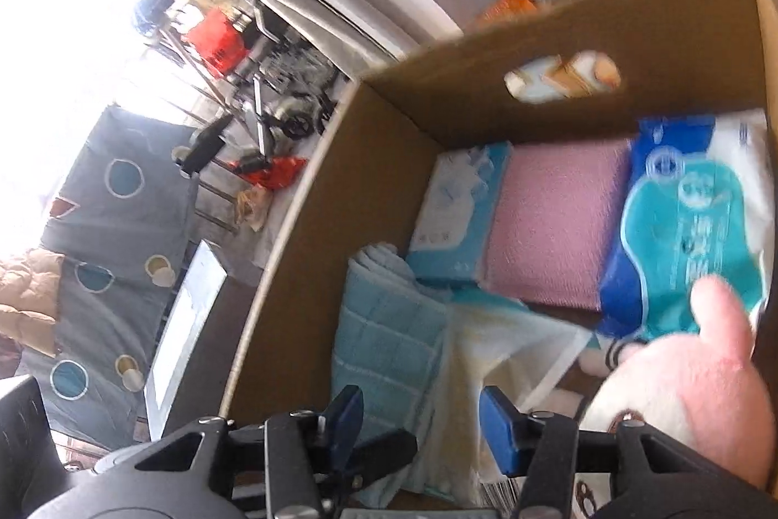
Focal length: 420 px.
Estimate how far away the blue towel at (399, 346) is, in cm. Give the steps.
Physical size ≈ 6.6 cm
Edge pixels: (335, 338), (442, 352)
Apparent size = √((442 − 335)² + (352 − 338)²) = 108 px
Distance = focal length × physical size ÷ apparent size = 420 × 6.6 ÷ 108 = 25.7 cm
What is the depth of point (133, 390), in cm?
177.1
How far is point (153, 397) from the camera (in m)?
1.069
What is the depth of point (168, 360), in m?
1.052
